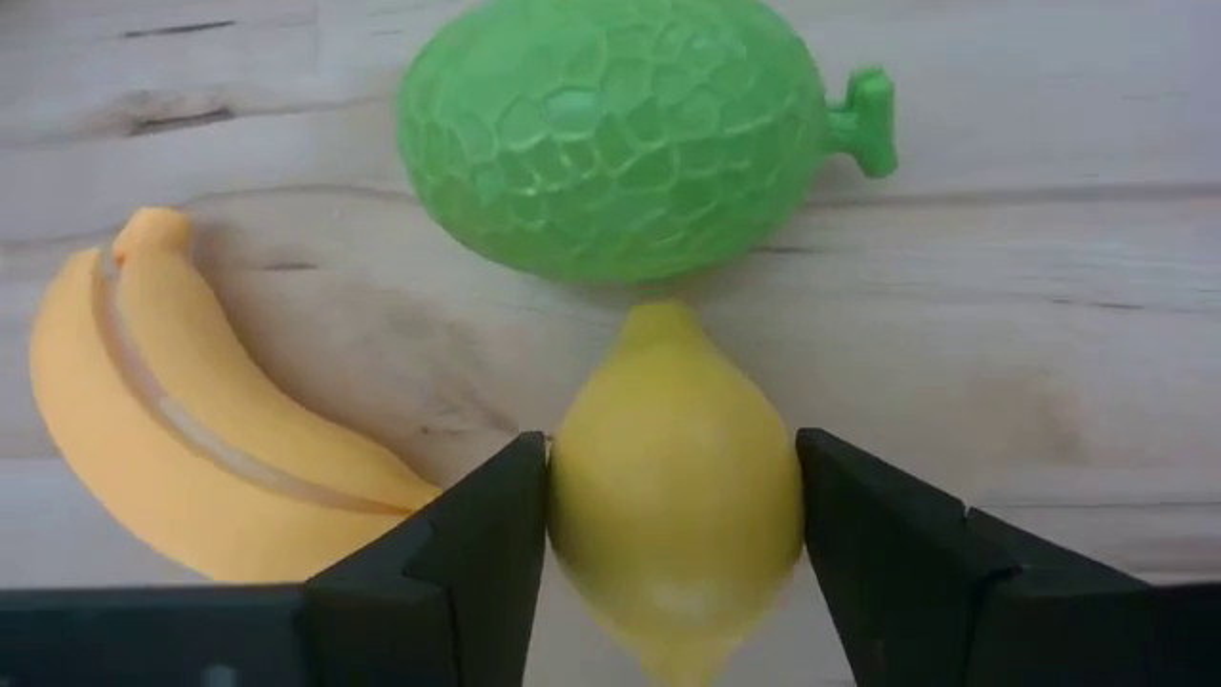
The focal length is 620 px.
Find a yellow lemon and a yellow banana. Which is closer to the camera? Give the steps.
Yellow lemon: pixel (672, 476), depth ~ 8.9 cm
Yellow banana: pixel (182, 430), depth ~ 11.1 cm
Comparison: 8.9 < 11.1
Answer: yellow lemon
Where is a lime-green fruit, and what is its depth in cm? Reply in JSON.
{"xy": [611, 132], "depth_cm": 8.5}
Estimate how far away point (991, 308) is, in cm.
11.8
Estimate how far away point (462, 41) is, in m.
0.090
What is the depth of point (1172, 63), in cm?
11.2
